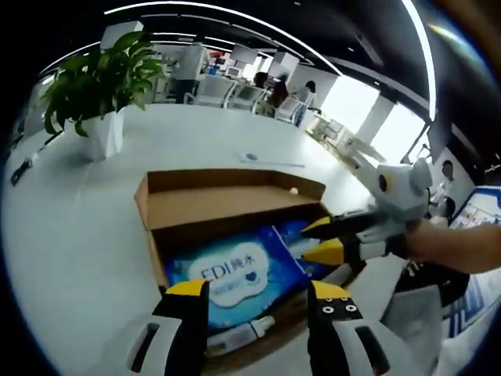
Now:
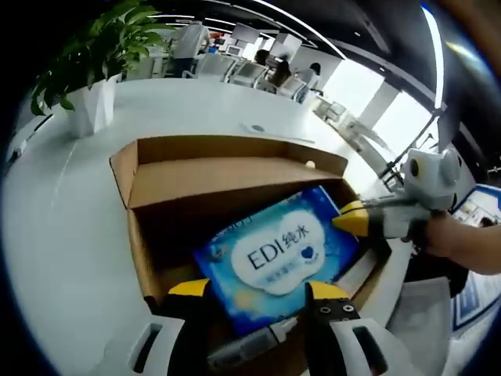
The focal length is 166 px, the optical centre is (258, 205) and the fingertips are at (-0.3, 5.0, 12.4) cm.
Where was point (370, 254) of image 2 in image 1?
[344, 268]
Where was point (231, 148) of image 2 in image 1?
[225, 178]
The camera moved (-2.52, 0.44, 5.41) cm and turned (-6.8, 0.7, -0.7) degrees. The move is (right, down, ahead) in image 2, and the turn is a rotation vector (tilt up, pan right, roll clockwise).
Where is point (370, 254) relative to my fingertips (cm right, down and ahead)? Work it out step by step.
In image 1: (344, 268)
Lens distortion: too large to triangulate
Depth ≈ 20.2 cm
Right of the camera ≈ 16.9 cm
Down from the camera ≈ 7.3 cm
Offset = (right, down, depth) - fingertips = (16.9, 7.3, 20.2) - (-0.3, 5.0, 12.4) = (17.2, 2.3, 7.8) cm
Between the fingers? no
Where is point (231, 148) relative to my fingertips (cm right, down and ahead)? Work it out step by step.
In image 1: (225, 178)
Lens distortion: too large to triangulate
Depth ≈ 28.1 cm
Right of the camera ≈ -4.9 cm
Down from the camera ≈ -10.2 cm
Offset = (right, down, depth) - fingertips = (-4.9, -10.2, 28.1) - (-0.3, 5.0, 12.4) = (-4.6, -15.2, 15.7) cm
Between the fingers? no
